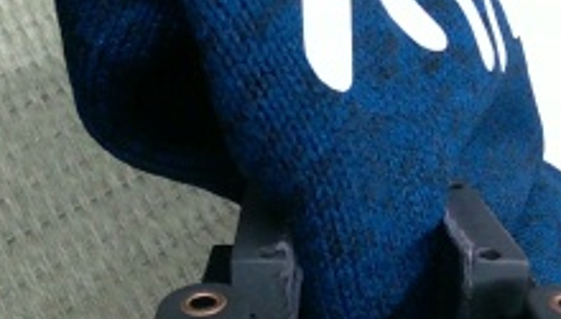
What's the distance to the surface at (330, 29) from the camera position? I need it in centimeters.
The camera is 8.6 centimeters from the surface at (330, 29).

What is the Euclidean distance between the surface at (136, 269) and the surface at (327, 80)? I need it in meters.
About 0.292 meters.

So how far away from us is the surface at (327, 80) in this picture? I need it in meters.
Looks like 0.082 meters.

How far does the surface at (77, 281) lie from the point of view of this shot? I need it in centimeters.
Looks like 33.5 centimeters.

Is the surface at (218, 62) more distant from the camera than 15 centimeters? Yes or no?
no

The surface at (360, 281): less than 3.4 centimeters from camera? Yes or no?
no

